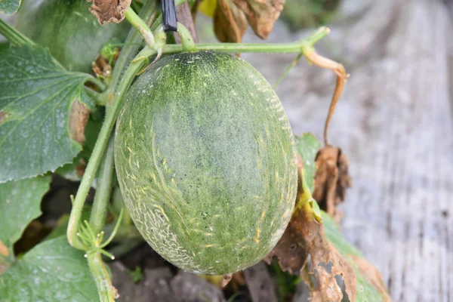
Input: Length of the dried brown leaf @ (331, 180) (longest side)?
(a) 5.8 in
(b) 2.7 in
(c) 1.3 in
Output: b
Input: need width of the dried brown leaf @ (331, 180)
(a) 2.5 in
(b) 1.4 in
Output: b
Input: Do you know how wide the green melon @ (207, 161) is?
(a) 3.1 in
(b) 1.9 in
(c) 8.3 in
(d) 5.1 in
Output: d
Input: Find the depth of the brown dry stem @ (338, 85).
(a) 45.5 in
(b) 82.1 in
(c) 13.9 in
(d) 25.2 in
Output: d
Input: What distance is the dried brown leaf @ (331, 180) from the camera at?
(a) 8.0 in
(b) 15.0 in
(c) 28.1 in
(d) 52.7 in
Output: c
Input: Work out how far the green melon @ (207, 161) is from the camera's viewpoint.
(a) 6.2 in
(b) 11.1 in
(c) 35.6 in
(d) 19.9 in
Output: d
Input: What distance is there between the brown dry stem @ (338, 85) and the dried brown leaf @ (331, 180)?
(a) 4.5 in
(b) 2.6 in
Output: a
